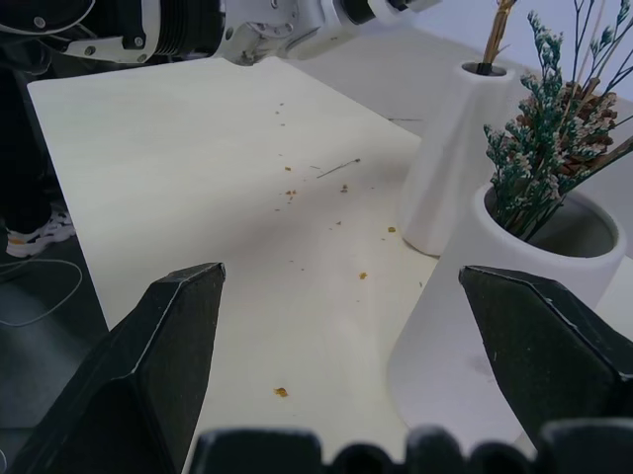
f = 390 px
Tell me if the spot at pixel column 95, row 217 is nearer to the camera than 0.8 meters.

Yep.

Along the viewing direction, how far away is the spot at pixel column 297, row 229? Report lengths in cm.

Approx. 35.1 centimeters.

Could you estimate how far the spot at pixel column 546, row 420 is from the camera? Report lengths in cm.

Approx. 7.2 centimeters.

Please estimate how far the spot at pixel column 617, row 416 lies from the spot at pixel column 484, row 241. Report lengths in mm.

Approx. 99 millimeters.

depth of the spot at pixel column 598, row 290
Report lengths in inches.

Approx. 6.1 inches.

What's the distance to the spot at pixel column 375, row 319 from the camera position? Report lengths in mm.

Approx. 279 millimeters.

